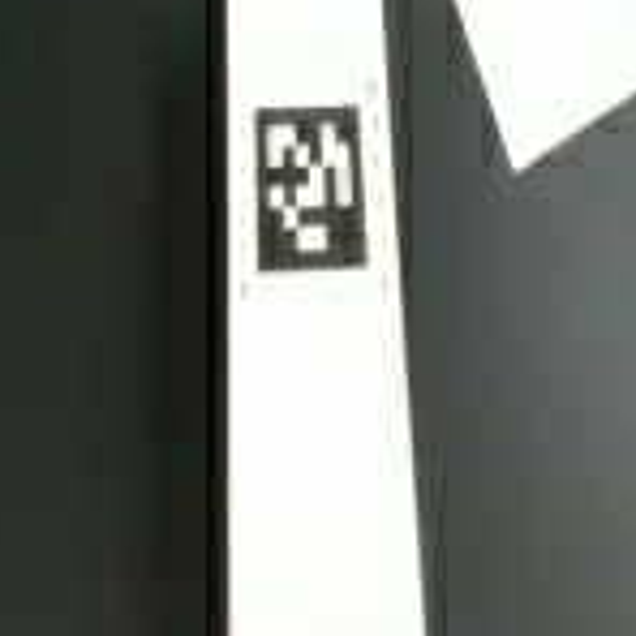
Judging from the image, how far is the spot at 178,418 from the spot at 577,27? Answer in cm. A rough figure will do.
My estimate is 12 cm.
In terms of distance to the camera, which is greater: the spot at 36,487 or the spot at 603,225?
It would be the spot at 603,225.
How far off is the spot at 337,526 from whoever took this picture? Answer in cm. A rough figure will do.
11 cm from the camera.
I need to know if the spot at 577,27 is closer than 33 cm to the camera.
yes
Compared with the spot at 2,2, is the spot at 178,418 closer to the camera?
yes
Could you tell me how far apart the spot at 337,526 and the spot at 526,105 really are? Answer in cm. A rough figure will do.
My estimate is 9 cm.
